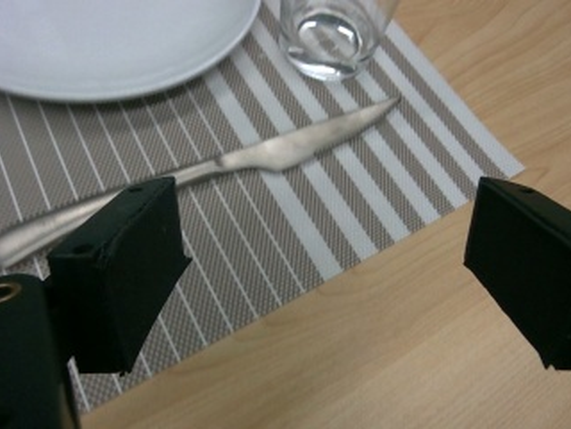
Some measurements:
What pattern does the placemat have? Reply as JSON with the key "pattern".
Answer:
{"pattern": "stripes"}
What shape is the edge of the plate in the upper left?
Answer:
Curved and rounded
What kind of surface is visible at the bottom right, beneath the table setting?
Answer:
Light wood-grain tabletop
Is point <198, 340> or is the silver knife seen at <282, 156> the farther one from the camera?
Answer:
the silver knife seen at <282, 156>
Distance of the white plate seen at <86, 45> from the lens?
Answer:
about 233 mm
